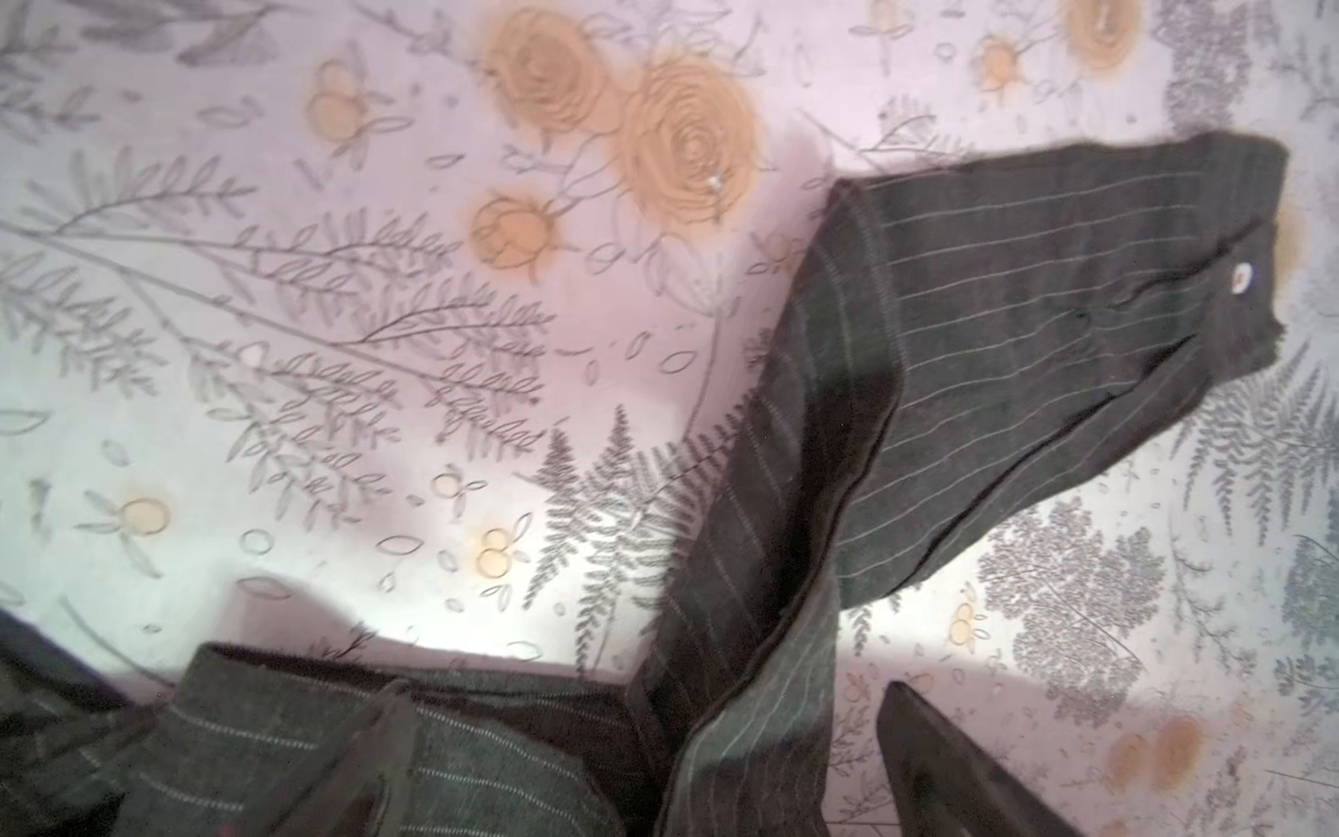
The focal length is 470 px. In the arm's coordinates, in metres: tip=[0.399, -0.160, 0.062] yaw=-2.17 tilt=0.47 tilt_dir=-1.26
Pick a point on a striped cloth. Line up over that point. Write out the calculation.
Striped cloth: pixel (1015, 315)
Spot straight below the gripper: (596, 604)
Offset right in the picture: about 0.153 m
Offset up in the picture: about 0.084 m
Picture right, in the arm's axes = (cos(yaw), sin(yaw)) = (cos(-2.17), sin(-2.17)) = (-0.564, -0.826)
Picture up, in the arm's axes = (-sin(yaw), cos(yaw)) = (0.826, -0.564)
Move = offset right * picture right + offset up * picture up = 0.153 * (-0.564, -0.826) + 0.084 * (0.826, -0.564) = (-0.017, -0.174) m
Target = tip + move = (0.399, -0.160) + (-0.017, -0.174) = (0.382, -0.334) m
Length of the move = sqrt((-0.017)^2 + (-0.174)^2) = 0.175 m
Lined up before the move (within 0.02 m)? 0.175 >= 0.02, so no
